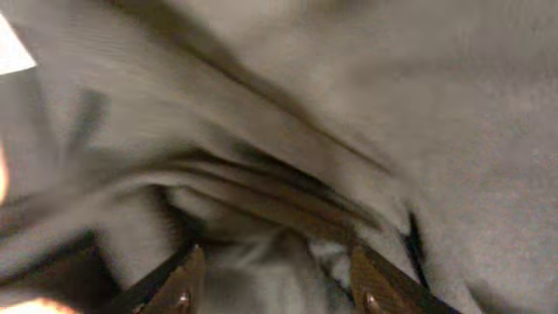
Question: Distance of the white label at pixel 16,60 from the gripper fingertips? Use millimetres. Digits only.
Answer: 144

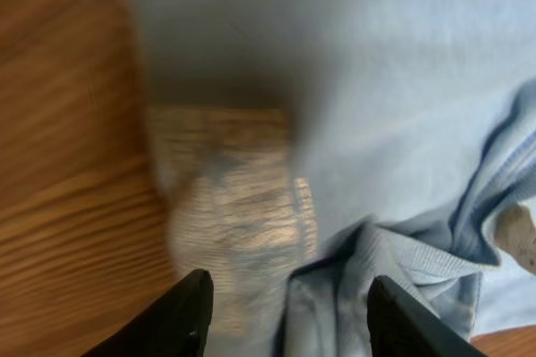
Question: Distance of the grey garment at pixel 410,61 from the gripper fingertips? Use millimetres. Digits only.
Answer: 80

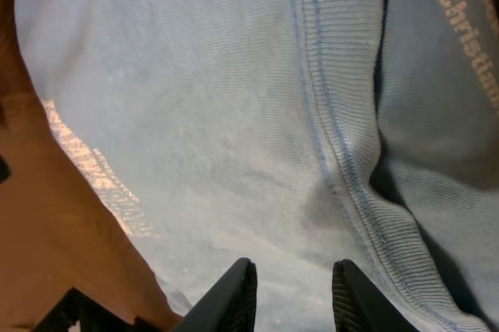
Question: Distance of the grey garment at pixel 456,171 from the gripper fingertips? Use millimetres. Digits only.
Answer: 58

